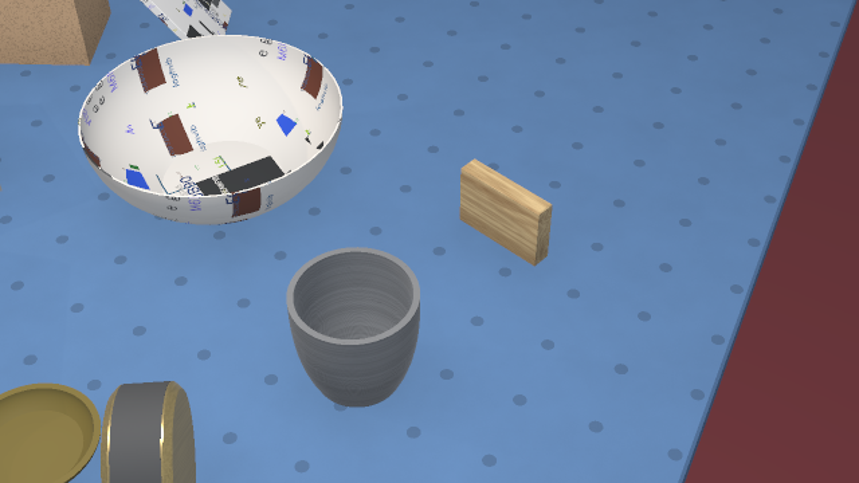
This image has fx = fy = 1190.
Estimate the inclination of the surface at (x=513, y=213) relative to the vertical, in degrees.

Approximately 0 degrees.

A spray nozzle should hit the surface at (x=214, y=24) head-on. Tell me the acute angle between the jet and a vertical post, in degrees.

Approximately 53 degrees.

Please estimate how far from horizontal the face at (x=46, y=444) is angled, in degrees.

Approximately 0 degrees.

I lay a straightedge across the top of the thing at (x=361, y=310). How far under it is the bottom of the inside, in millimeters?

Approximately 68 millimetres.

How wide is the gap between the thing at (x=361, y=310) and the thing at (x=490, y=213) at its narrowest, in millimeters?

Approximately 105 millimetres.

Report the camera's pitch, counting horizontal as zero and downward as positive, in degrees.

Approximately 44 degrees.

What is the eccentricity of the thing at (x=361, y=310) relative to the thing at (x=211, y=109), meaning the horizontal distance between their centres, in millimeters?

Approximately 202 millimetres.

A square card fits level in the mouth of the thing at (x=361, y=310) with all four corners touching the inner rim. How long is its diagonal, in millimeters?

Approximately 68 millimetres.

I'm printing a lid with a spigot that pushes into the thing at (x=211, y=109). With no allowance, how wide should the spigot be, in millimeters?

Approximately 173 millimetres.

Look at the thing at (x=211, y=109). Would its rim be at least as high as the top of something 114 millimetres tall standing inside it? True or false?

False.

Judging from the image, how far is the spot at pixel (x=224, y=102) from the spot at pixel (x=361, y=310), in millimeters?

Approximately 235 millimetres.

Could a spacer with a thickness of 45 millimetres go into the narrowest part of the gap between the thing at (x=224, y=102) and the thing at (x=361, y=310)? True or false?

True.

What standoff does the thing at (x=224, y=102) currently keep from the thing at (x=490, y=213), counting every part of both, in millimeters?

Approximately 85 millimetres.

